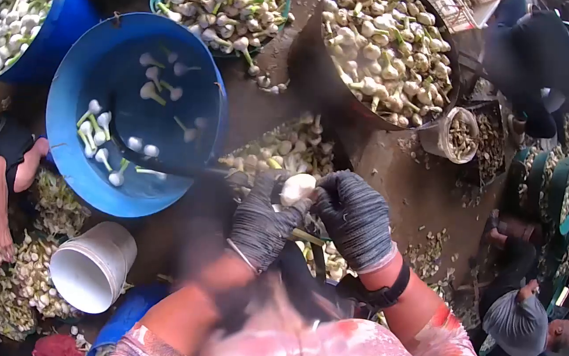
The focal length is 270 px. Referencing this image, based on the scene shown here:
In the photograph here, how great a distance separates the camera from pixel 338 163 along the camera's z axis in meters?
1.033

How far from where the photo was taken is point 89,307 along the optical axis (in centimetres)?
80.9

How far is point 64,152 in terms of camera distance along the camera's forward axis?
0.686 m

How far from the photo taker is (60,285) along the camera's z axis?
0.787m

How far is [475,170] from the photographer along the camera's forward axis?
4.491ft

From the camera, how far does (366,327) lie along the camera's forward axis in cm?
26.5

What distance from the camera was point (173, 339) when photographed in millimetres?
269

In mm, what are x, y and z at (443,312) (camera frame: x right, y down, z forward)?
(238, 187, 309)

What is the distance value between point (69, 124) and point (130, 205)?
384 millimetres

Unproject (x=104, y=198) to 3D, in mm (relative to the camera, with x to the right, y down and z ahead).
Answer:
(-571, 61, 732)

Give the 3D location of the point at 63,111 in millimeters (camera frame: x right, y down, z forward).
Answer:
(-725, -238, 666)

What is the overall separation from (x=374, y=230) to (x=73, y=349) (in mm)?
1729

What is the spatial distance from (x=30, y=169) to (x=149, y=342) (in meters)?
0.876

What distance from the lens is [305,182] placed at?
366 millimetres

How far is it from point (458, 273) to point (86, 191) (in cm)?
215.8

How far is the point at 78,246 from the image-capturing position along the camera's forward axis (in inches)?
31.81
